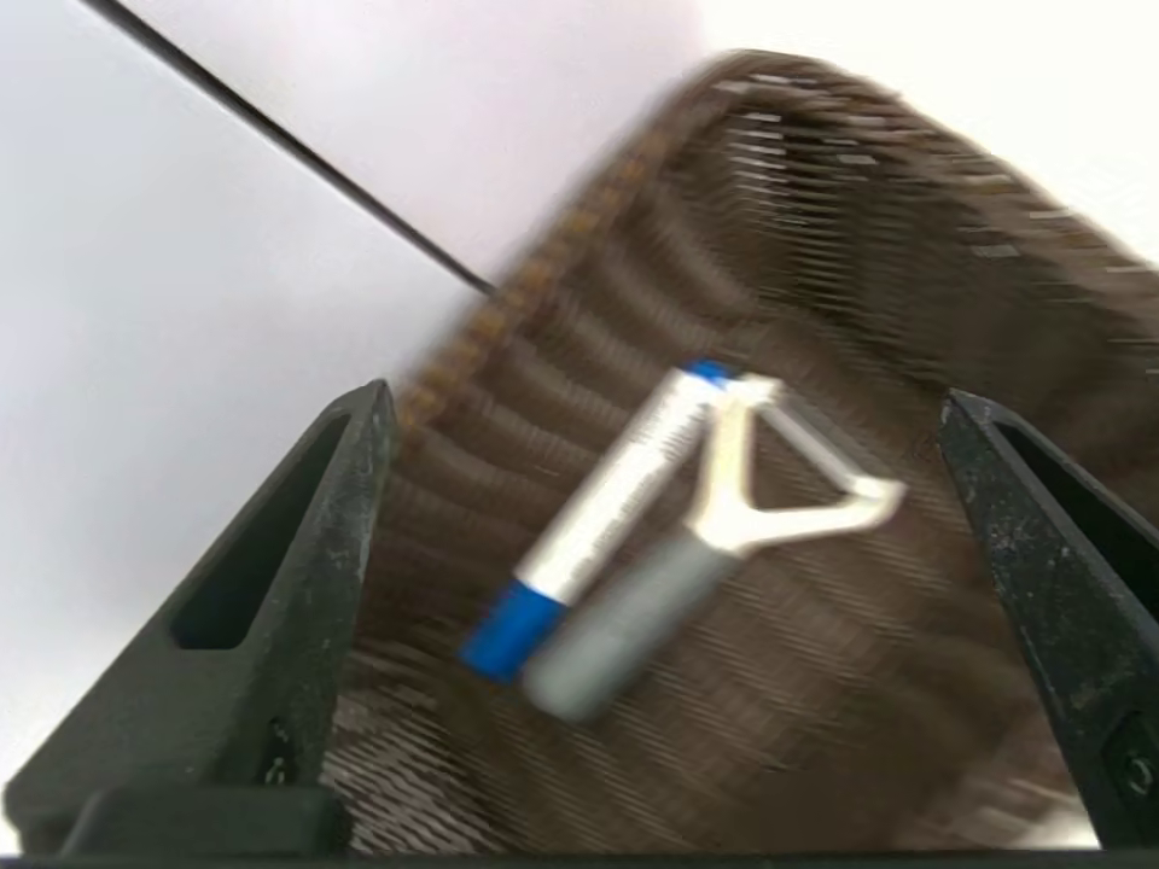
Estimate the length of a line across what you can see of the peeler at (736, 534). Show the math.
True size ≈ 14.0 cm
Opposite edges: (585, 719), (828, 424)
Apparent size = √((828 − 585)² + (719 − 424)²) = 382 px
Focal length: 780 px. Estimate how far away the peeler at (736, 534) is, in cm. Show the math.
Depth = focal length × true size ÷ apparent size = 780 × 14.0 ÷ 382 = 28.6 cm
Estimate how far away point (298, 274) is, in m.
0.22
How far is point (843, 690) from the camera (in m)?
0.27
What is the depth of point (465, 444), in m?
0.27
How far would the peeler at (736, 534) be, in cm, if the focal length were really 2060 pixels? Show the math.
Depth = focal length × true size ÷ apparent size = 2060 × 14.0 ÷ 382 = 75.5 cm
